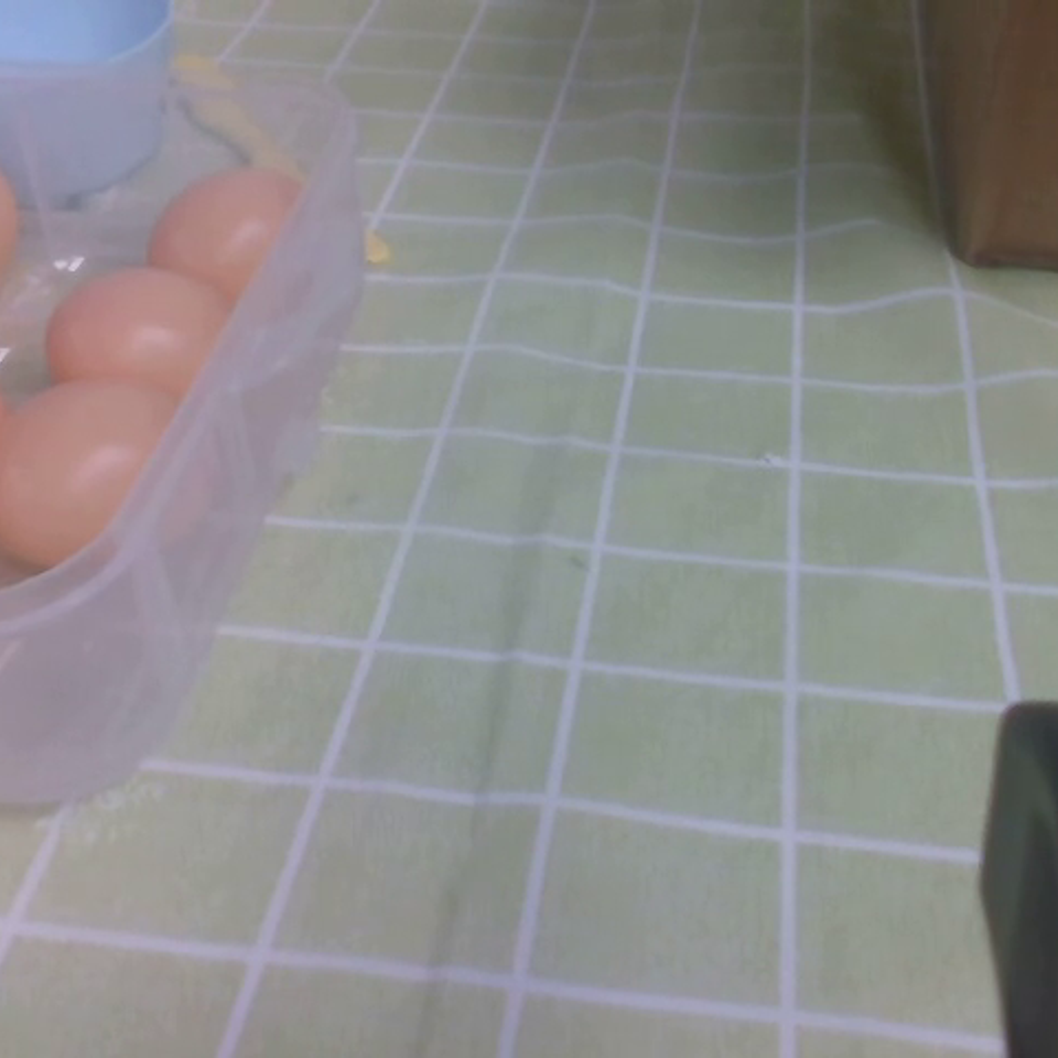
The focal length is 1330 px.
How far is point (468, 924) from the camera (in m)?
0.243
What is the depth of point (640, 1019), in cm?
22.8
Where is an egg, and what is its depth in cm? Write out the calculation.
Location: (60, 463)
Edges: (6, 554), (106, 382)
Size in pixels = sqrt((106 - 6)^2 + (554 - 382)^2) = 199 px
Real size ≈ 4.3 cm
Depth = focal length * real size / size in pixels = 1330 * 4.3 / 199 = 28.7 cm
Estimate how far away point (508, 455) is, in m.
0.349
